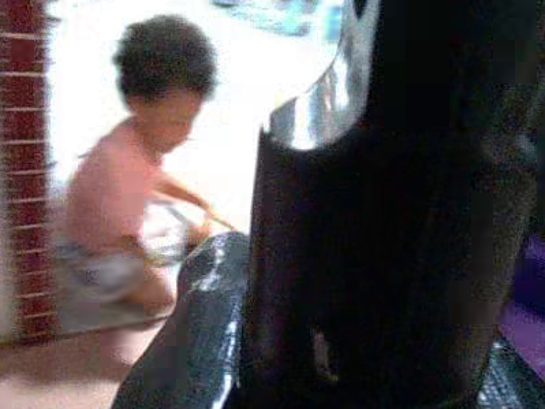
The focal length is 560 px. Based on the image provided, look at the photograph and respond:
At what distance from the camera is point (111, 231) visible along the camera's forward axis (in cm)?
97.5

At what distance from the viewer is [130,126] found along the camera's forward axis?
3.077 ft

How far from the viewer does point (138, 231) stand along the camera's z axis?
39.60 inches

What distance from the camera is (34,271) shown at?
0.851 m

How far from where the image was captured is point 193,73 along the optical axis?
88.0 cm

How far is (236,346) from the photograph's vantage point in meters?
0.062

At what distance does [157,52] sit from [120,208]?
0.272m

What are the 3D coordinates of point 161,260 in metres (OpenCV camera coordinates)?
(-0.229, 0.119, 1.147)

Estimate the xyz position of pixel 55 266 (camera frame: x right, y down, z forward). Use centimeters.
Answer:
(-33.7, 9.7, 85.8)

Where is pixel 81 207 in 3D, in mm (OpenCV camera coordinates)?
(-332, 7, 966)

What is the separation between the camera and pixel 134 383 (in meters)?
0.060

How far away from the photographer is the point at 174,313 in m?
0.071

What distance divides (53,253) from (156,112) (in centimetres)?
27.0

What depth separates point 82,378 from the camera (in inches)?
34.96
